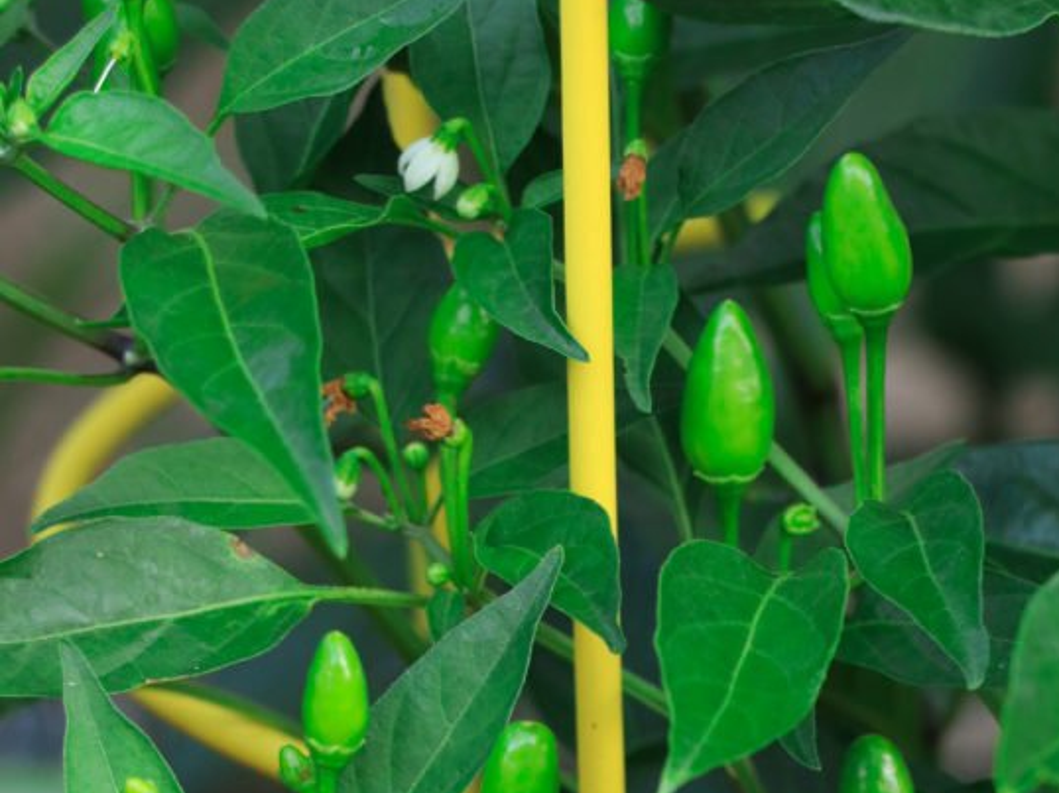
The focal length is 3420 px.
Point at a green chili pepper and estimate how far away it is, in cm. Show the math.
Pixel: (729, 400)
Endpoints: (727, 485), (729, 300)
Apparent size = sqrt((729 - 727)^2 + (485 - 300)^2) = 185 px
Real size: about 2.2 cm
Depth = focal length * real size / apparent size = 3420 * 2.2 / 185 = 40.7 cm
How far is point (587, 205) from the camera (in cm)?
40.6
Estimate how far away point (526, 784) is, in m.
0.395
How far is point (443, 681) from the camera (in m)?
0.395
